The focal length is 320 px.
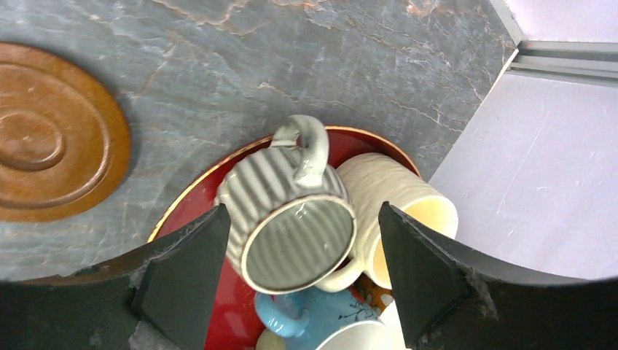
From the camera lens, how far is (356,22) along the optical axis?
0.254 metres

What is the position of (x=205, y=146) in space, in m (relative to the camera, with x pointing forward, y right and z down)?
(0.243, -0.079, -0.023)

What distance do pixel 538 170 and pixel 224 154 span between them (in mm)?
316

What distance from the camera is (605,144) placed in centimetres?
29.1

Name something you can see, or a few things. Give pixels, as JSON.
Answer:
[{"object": "ribbed mug", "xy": [291, 219]}]

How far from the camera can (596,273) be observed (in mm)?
261

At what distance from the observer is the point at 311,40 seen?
24.4 cm

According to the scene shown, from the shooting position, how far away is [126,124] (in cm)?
20.5

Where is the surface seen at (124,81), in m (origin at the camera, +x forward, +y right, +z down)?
(0.204, -0.119, -0.062)

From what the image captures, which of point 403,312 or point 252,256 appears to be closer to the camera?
point 403,312

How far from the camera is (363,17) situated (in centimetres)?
25.4

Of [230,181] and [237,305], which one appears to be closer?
[230,181]

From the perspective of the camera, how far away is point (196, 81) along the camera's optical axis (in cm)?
22.2

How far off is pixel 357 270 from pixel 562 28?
0.310m

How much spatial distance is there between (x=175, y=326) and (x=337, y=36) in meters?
0.233

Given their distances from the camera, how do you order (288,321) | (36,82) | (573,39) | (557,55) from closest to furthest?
1. (36,82)
2. (288,321)
3. (573,39)
4. (557,55)

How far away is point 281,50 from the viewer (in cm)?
23.8
